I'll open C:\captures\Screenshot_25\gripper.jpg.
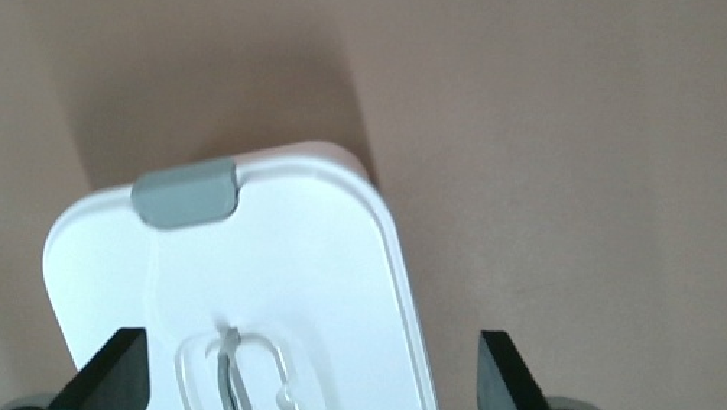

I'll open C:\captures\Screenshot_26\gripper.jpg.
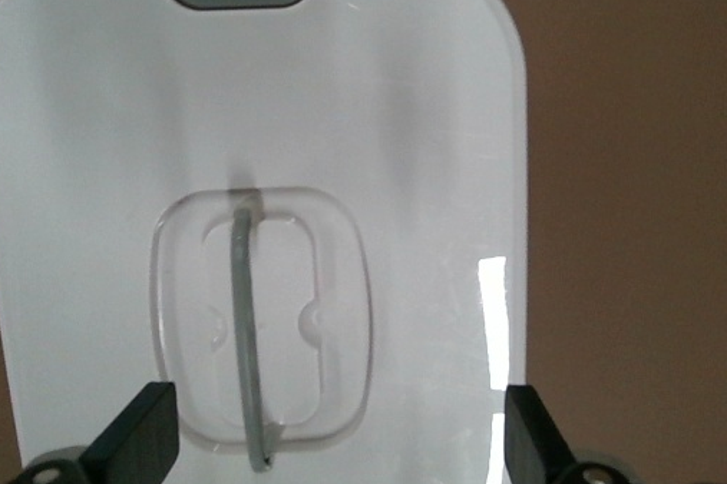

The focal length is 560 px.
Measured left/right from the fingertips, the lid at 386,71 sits 1.5 cm right.
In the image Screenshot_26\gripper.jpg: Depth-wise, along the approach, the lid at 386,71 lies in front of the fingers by 7.5 cm.
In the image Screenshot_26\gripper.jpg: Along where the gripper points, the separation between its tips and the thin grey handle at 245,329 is 8.2 cm.
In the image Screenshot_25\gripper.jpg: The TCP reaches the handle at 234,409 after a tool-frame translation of 6.6 cm left, 13.0 cm down and 19.8 cm forward.
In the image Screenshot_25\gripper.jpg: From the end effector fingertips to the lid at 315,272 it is 18.5 cm.
